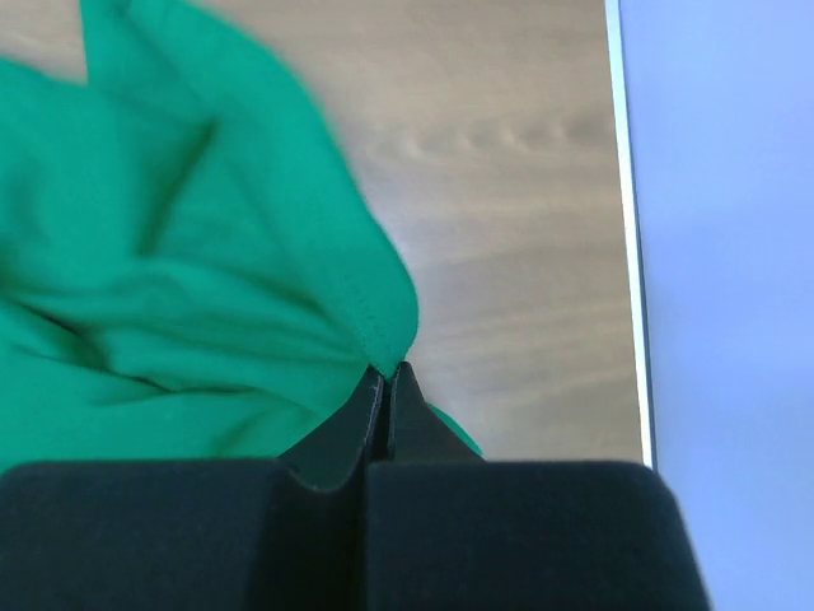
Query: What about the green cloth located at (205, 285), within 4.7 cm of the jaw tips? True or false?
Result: false
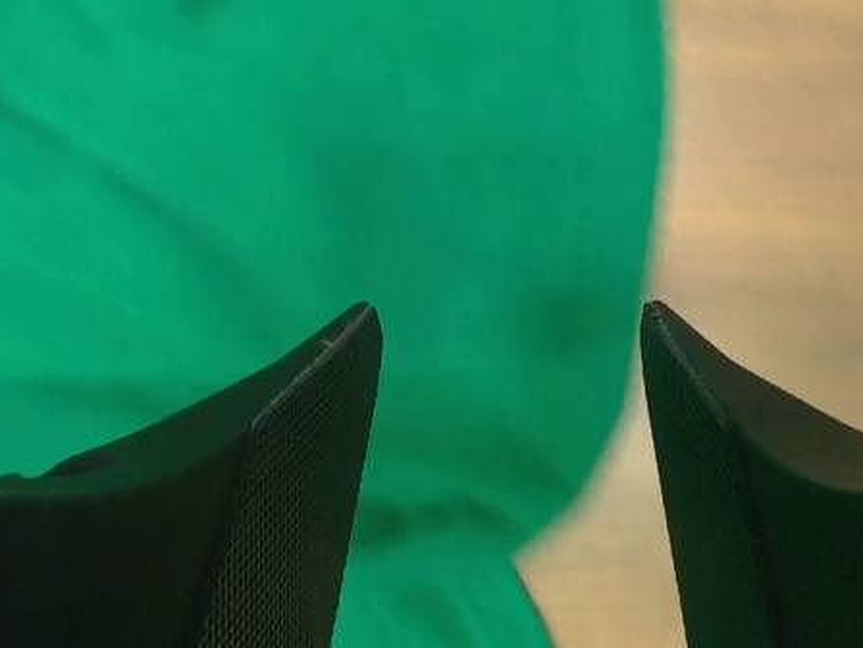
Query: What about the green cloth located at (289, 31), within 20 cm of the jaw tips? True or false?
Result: true
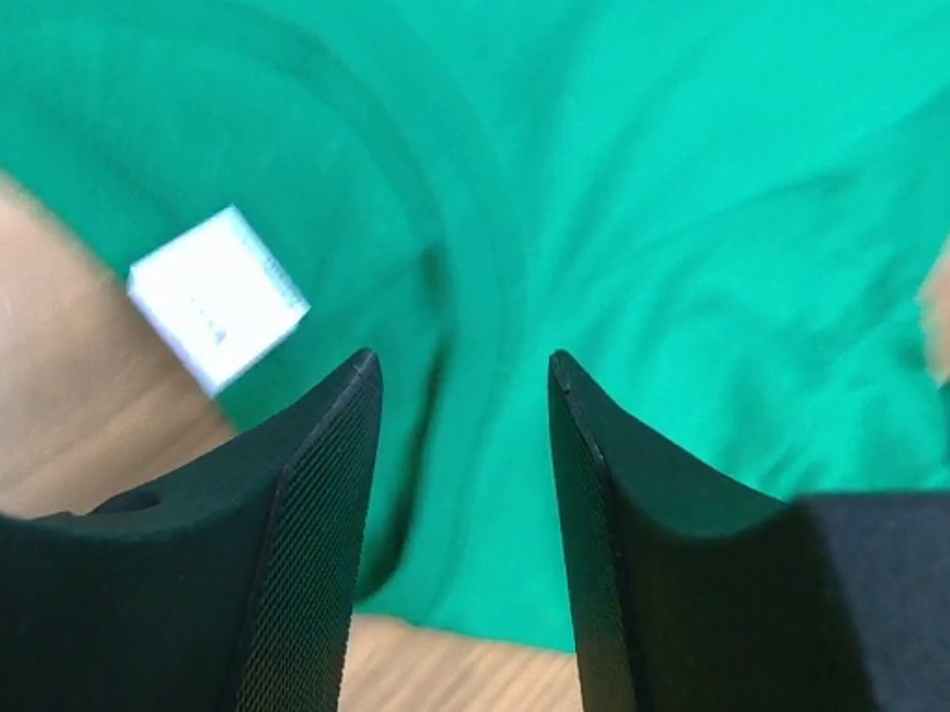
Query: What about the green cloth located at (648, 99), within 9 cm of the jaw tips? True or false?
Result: false
